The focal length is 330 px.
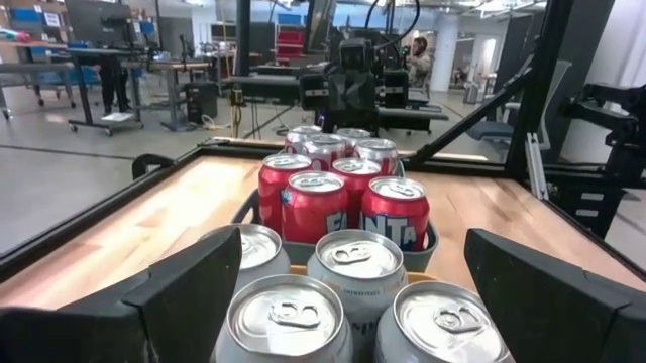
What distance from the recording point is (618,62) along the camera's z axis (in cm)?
318.3

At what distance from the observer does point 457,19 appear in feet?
13.71

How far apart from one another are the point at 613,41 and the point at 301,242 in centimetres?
432.7

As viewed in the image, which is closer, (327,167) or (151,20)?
(327,167)

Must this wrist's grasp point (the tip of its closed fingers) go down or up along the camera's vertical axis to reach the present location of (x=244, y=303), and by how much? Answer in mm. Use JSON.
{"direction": "down", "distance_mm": 41}

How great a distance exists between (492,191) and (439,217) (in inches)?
7.68

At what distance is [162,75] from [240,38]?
3.98 metres

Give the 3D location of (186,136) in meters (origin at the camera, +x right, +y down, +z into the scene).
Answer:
(-1.788, -0.617, 4.176)

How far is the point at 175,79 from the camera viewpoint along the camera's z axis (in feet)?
14.61

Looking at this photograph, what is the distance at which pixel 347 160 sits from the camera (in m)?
0.39

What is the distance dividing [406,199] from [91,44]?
4914mm

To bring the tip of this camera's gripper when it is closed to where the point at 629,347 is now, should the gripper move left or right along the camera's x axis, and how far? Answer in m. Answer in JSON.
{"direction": "right", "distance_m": 0.042}

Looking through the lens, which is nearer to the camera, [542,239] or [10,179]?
[542,239]

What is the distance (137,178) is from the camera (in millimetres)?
581

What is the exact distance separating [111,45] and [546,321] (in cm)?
500.2

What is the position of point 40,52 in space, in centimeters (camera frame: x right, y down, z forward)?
(-389.1, -180.1, 442.1)

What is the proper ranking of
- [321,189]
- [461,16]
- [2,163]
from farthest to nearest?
[461,16] > [2,163] > [321,189]

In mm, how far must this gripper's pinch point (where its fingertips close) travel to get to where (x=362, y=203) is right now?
204

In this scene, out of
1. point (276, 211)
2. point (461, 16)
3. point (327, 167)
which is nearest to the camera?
point (276, 211)

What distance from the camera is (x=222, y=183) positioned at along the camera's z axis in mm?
622

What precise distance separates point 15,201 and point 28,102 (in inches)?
143.08

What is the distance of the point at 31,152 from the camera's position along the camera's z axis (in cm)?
330.4

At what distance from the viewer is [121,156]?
3.35 meters

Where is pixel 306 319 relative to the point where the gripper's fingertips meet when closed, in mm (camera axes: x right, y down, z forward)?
(-20, 47, 51)

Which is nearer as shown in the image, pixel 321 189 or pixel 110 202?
pixel 321 189

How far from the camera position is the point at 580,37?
9.165ft

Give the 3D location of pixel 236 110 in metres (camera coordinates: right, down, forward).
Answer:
(-0.348, -0.290, 1.274)
